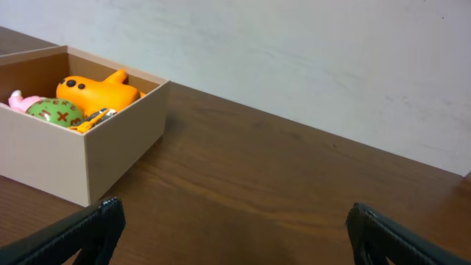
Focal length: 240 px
Camera-to-yellow toy @ (96, 95) range (inches)? No need to be exact. -> The yellow toy @ (96, 95) is at a depth of 13 in.
how much do we shift the wrist sideways to center the fingers on the green ball @ (56, 110)
(in inches) No need to be exact. -> Centering the tool tip on the green ball @ (56, 110) calls for a sideways translation of 8 in left.
how much to nudge the hand left or right for the yellow toy @ (96, 95)
(in inches) No need to be exact. -> The left-right offset of the yellow toy @ (96, 95) with respect to the end effector is 8 in left.
How far is the green ball @ (56, 110) in front of your fingers, counting only the direction they point (inches)? No need to be exact. -> The forward offset of the green ball @ (56, 110) from the gripper's fingertips along the approach axis is 7 in.
